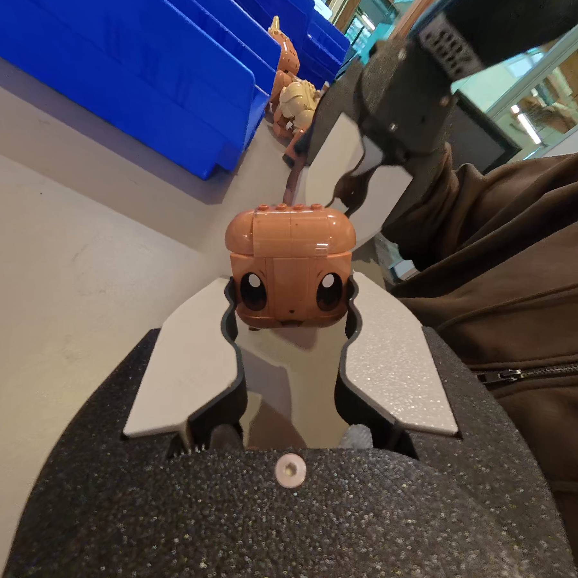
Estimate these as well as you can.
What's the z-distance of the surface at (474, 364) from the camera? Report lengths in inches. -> Approximately 9.5 in
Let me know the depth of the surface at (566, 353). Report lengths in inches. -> Approximately 7.8 in
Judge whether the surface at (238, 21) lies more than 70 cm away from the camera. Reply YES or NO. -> NO
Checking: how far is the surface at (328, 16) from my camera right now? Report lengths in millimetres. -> Approximately 4662 mm
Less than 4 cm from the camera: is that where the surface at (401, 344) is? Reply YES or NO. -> NO
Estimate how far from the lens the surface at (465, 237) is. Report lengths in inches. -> Approximately 14.5 in
